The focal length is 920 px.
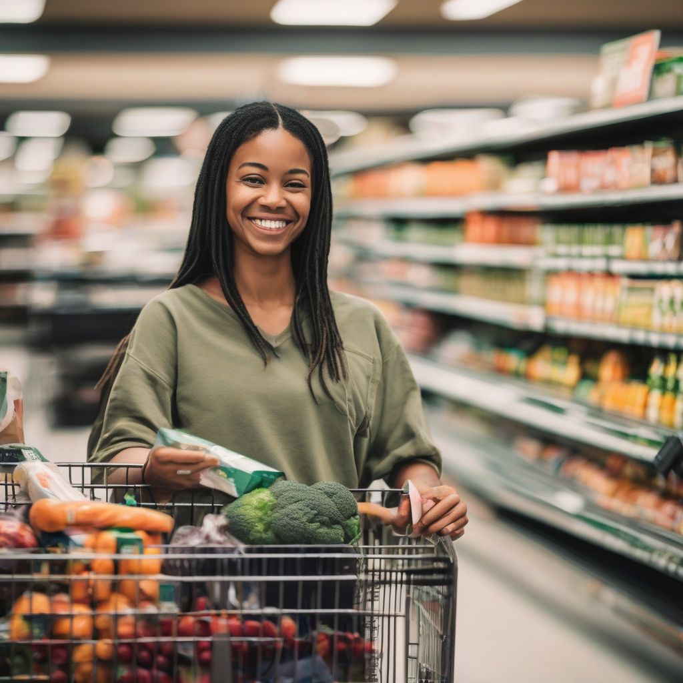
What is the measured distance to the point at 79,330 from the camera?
25.5 ft

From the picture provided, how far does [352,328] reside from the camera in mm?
1877

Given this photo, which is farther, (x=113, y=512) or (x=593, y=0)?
(x=593, y=0)

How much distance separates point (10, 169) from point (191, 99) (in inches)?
415

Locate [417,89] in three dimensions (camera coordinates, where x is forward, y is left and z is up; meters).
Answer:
(13.15, -1.09, 3.58)

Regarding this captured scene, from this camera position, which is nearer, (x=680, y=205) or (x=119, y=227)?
(x=680, y=205)

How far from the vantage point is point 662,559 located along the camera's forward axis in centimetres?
358

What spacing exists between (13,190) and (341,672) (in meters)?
18.4

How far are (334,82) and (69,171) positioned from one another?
614cm

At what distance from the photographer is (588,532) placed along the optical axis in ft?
13.7

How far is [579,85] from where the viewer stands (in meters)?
12.3

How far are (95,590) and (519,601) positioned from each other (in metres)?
3.35

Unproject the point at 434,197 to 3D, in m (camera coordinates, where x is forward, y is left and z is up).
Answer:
(6.78, -0.68, 1.05)

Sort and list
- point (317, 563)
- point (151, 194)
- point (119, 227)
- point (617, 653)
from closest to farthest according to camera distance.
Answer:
point (317, 563), point (617, 653), point (119, 227), point (151, 194)

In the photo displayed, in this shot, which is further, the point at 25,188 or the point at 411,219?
the point at 25,188

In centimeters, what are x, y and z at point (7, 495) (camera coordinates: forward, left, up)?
(159, 58, -27)

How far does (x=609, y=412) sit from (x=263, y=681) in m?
3.42

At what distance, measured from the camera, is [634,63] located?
4.02 m

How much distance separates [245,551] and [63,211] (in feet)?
42.7

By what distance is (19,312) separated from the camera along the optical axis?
16.5 meters

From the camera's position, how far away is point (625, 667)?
3.56 m

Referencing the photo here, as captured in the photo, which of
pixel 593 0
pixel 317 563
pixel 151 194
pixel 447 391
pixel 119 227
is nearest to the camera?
pixel 317 563

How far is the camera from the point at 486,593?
435 cm
